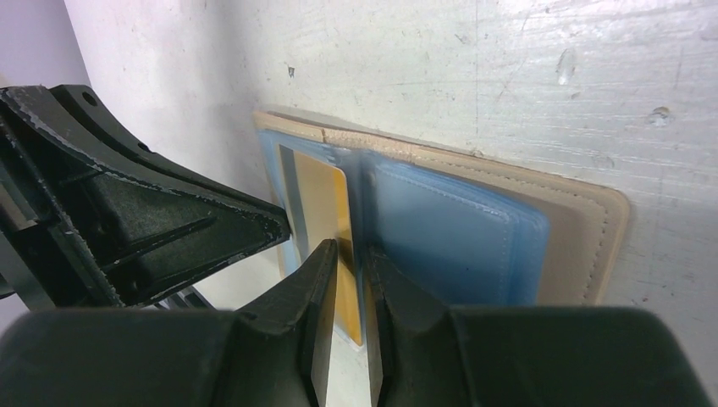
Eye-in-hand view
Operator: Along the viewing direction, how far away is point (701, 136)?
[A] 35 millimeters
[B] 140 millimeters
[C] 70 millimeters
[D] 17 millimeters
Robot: C
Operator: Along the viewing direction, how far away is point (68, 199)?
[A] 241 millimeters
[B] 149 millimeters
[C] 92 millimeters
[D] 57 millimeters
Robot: B
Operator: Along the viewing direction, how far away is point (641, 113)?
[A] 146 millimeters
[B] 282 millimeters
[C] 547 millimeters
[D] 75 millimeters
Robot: D
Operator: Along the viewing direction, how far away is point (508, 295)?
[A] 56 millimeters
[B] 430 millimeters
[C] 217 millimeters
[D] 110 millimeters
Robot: D
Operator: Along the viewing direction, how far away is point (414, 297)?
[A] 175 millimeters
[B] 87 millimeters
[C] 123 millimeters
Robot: B
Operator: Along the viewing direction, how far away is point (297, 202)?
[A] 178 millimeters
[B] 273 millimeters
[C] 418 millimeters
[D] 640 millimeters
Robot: A
